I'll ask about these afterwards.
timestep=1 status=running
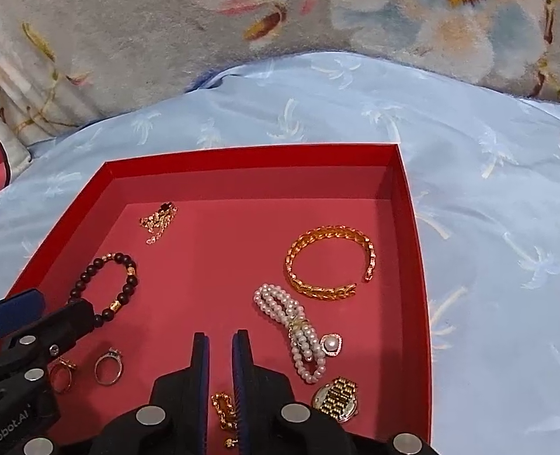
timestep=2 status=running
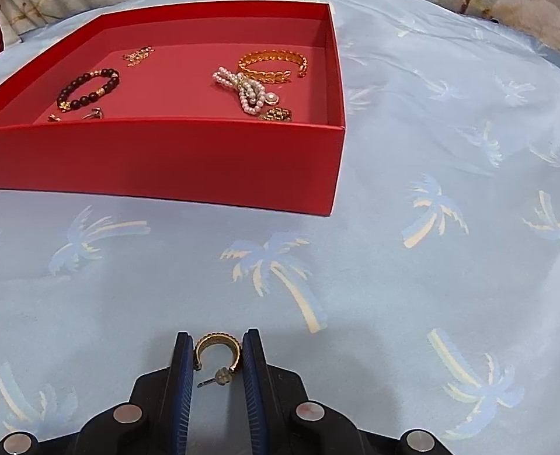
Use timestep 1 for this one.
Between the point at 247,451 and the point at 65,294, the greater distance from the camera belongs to the point at 65,294.
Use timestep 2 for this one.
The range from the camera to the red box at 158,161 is 15.8 cm.
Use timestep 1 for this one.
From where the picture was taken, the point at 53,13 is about 31.4 cm away.
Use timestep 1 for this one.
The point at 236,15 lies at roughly 31.9 cm from the camera.
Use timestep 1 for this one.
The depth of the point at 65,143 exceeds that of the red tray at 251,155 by 14.9 cm.
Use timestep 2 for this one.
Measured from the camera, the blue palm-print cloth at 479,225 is 17.6 cm away.
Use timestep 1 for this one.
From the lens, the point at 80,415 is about 16.7 cm away.
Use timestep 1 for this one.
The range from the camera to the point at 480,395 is 15.4 cm.
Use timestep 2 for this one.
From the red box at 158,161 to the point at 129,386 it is 10.0 cm.
